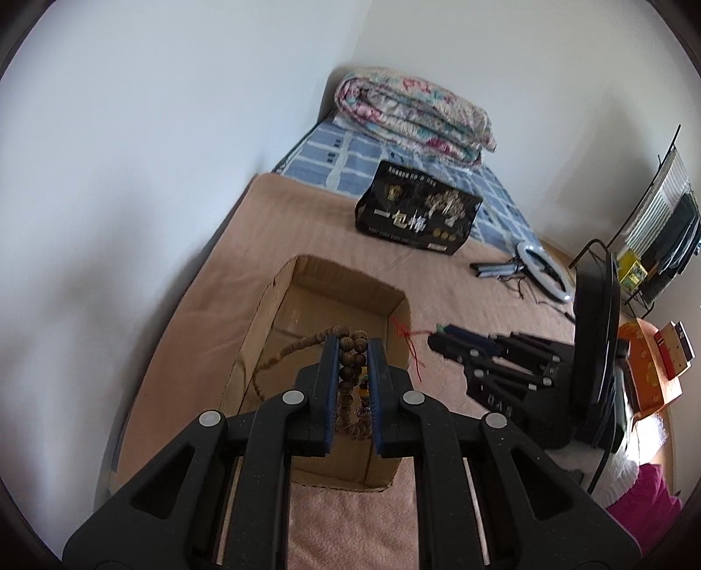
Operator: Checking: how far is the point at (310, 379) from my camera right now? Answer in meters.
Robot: 0.092
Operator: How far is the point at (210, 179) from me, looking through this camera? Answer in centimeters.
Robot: 34.6
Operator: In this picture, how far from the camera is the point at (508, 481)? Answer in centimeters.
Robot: 4.1
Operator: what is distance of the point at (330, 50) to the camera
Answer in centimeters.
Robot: 68.3
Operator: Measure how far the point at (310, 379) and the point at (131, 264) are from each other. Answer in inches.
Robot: 9.9
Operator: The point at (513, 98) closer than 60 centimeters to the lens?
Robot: Nope.
